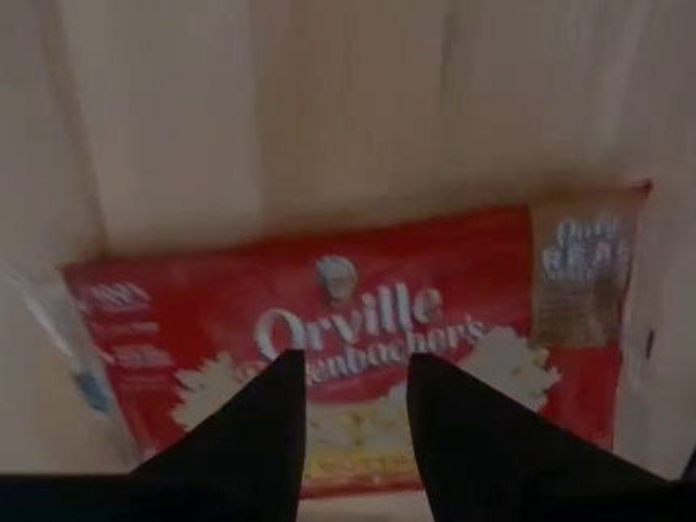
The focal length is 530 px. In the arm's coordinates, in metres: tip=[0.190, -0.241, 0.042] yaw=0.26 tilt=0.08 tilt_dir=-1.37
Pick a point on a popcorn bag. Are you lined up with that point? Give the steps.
Popcorn bag: at (489, 287)
Spot straight below the gripper: (352, 292)
Offset right in the image ≈ 0.038 m
Offset up in the image ≈ 0.002 m
Image right, in the arm's axes = (cos(yaw), sin(yaw)) = (cos(0.26), sin(0.26)) = (0.966, 0.257)
Image up, in the arm's axes = (-sin(yaw), cos(yaw)) = (-0.257, 0.966)
Move = offset right × image right + offset up × image up = 0.038 × (0.966, 0.257) + 0.002 × (-0.257, 0.966) = (0.036, 0.012) m
Goal = tip + move = (0.190, -0.241) + (0.036, 0.012) = (0.226, -0.229) m
Distance to move = √(0.036² + 0.012²) = 0.038 m
Lined up (within 0.02 m)? 0.038 ≥ 0.02, so no
